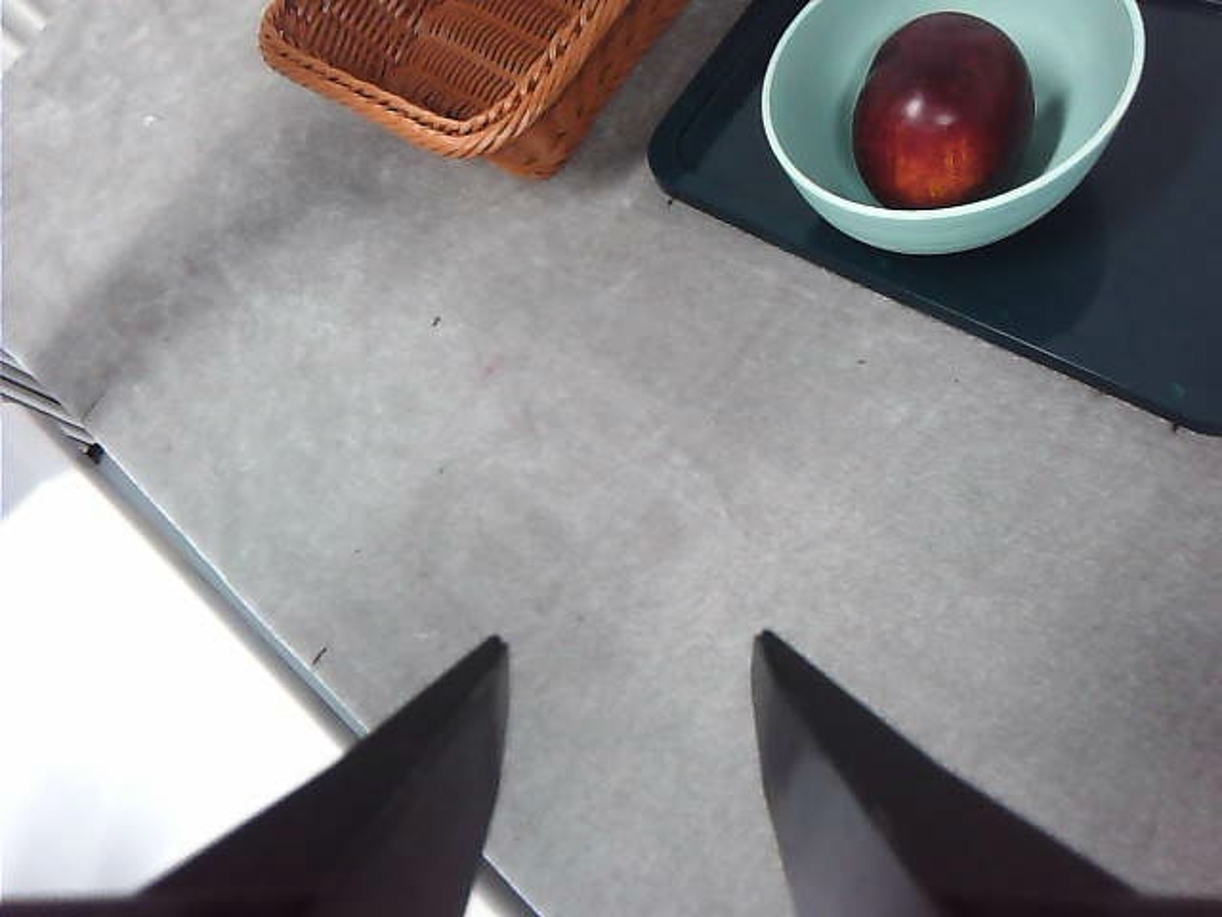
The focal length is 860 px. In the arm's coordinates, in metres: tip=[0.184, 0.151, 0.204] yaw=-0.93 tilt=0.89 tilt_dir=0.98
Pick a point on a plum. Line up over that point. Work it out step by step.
Plum: pixel (940, 107)
Going straight down, the gripper lands at: (842, 783)
Gap right in the picture: about 0.062 m
Gap up in the picture: about 0.201 m
Picture right, in the arm's axes = (cos(yaw), sin(yaw)) = (cos(-0.93), sin(-0.93)) = (0.598, -0.802)
Picture up, in the arm's axes = (-sin(yaw), cos(yaw)) = (0.802, 0.598)
Move = gap right * picture right + gap up * picture up = 0.062 * (0.598, -0.802) + 0.201 * (0.802, 0.598) = (0.198, 0.070) m
Target = tip + move = (0.184, 0.151) + (0.198, 0.070) = (0.382, 0.221) m
Length of the move = sqrt(0.198^2 + 0.070^2) = 0.210 m
Lined up before moving (within 0.02 m)? 0.210 >= 0.02, so no
